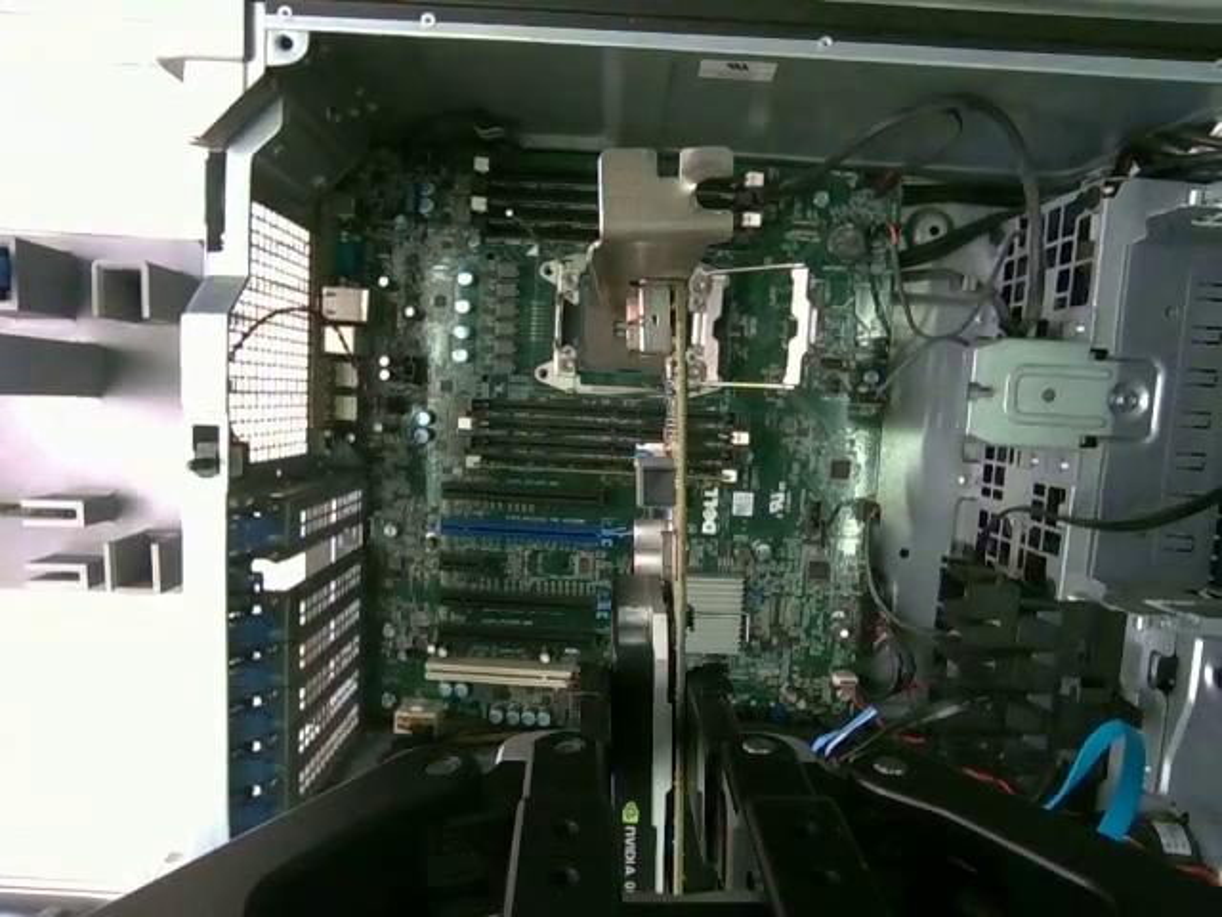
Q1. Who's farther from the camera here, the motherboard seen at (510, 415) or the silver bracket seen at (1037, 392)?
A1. The motherboard.

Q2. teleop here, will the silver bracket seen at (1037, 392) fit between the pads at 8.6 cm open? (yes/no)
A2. Yes.

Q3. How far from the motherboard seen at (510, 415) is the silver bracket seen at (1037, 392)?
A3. 26.0 cm.

